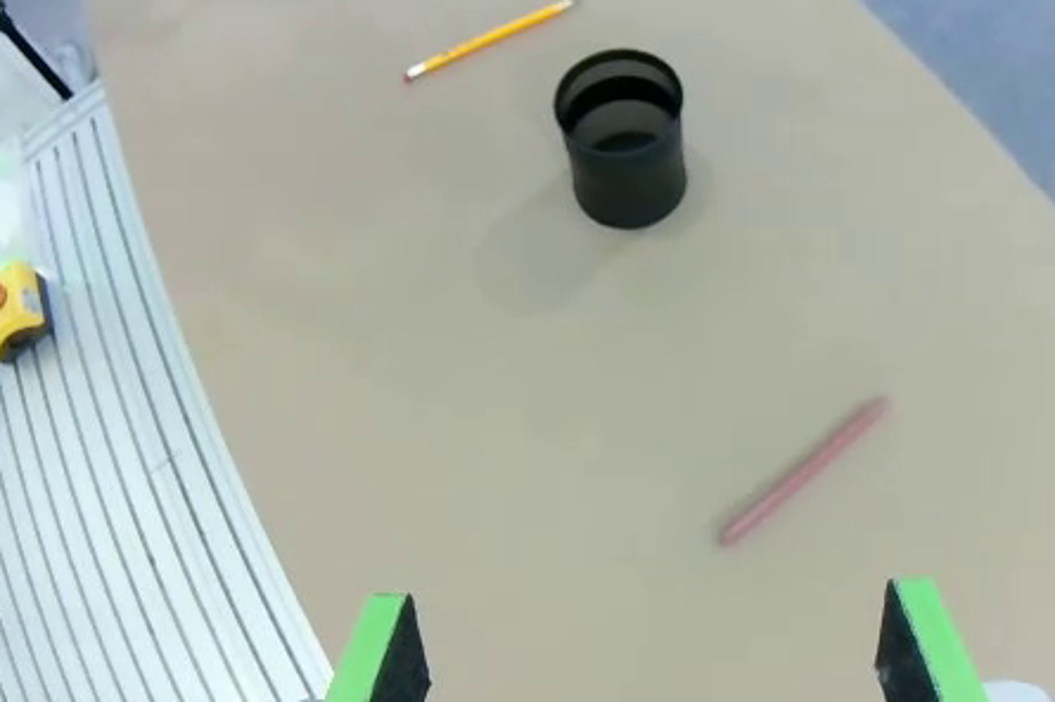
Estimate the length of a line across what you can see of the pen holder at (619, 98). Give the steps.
True size ≈ 12.1 cm
Edge pixels: (615, 50), (625, 228)
Apparent size = √((625 - 615)² + (228 - 50)²) = 178 px
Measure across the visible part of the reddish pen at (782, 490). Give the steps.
True size ≈ 14.3 cm
Edge pixels: (721, 544), (887, 399)
Apparent size = √((887 - 721)² + (544 - 399)²) = 220 px
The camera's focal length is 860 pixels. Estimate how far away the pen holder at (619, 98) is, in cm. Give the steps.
Depth = focal length · true size / apparent size = 860 · 12.1 / 178 = 58.5 cm
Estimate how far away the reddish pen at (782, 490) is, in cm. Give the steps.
Depth = focal length · true size / apparent size = 860 · 14.3 / 220 = 55.9 cm
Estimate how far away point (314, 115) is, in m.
0.656
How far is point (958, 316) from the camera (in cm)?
56.2
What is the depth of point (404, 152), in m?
0.636
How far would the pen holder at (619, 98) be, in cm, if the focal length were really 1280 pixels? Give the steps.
Depth = focal length · true size / apparent size = 1280 · 12.1 / 178 = 87.0 cm
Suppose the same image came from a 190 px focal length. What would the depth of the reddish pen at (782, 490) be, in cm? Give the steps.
Depth = focal length · true size / apparent size = 190 · 14.3 / 220 = 12.3 cm
